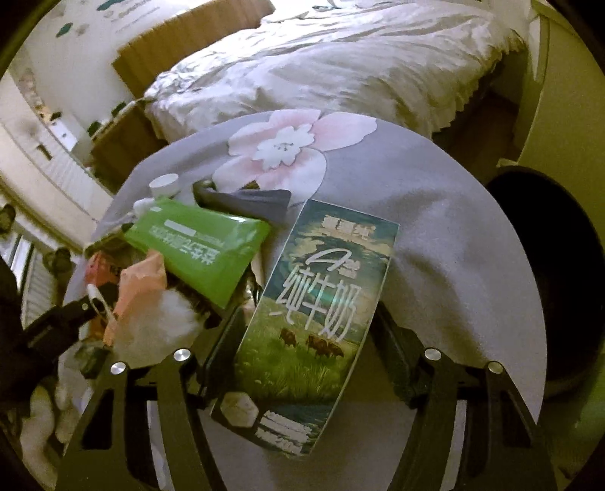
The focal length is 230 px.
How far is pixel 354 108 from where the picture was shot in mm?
340

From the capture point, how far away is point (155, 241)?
16.4 centimetres

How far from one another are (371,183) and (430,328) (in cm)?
10.1

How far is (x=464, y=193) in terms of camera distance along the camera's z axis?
0.13 m

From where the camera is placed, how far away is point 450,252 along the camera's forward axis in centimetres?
11.5

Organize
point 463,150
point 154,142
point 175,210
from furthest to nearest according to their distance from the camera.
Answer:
point 154,142 → point 463,150 → point 175,210

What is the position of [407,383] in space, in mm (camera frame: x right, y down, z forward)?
(35, 45, 66)

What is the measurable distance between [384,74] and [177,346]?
21.48 inches

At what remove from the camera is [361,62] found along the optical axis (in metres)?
0.39

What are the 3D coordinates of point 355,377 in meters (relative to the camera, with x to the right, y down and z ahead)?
(0.027, 0.065, 0.107)

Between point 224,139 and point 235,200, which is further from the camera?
point 224,139

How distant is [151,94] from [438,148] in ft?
6.22

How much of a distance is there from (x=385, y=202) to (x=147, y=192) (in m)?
0.28

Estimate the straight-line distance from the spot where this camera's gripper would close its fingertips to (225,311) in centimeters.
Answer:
4.9

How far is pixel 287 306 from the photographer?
0.10 metres

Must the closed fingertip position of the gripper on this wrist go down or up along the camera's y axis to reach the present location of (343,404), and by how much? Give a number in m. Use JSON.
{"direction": "down", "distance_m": 0.042}

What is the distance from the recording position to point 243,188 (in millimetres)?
172

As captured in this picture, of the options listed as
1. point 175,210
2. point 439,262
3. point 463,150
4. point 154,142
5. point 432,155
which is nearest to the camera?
point 439,262

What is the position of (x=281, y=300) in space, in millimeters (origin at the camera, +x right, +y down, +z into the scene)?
(-10, 20, 98)

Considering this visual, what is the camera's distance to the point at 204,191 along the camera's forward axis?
7.39 inches

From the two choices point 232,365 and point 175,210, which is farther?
point 175,210

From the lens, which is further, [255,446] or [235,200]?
[235,200]

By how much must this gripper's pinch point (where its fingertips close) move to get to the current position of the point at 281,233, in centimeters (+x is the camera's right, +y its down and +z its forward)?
(-1.6, -4.9, 2.5)

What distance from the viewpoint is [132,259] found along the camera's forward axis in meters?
0.18

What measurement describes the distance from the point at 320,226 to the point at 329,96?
0.36 meters

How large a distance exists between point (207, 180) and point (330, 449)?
0.25 metres

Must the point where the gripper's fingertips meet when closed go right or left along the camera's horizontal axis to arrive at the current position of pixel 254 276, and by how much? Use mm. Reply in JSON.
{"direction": "left", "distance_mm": 31}
